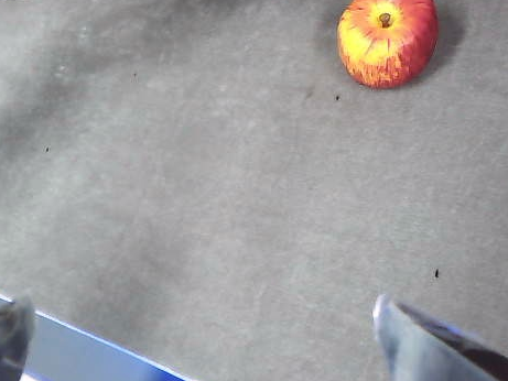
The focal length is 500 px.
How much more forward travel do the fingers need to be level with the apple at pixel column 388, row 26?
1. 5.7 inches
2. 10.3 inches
2
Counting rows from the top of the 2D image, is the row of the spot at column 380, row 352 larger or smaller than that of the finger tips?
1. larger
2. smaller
1
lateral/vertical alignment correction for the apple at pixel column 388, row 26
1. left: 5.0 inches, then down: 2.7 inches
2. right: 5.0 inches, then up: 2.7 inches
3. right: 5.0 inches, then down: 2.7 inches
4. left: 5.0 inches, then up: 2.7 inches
2
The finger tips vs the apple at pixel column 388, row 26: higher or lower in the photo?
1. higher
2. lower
2
